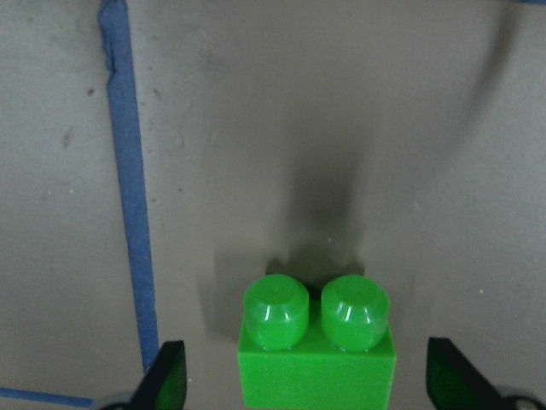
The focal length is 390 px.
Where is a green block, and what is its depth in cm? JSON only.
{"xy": [311, 375], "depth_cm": 16.1}
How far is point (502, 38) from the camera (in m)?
0.119
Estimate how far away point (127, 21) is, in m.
0.122
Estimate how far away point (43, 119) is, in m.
0.142
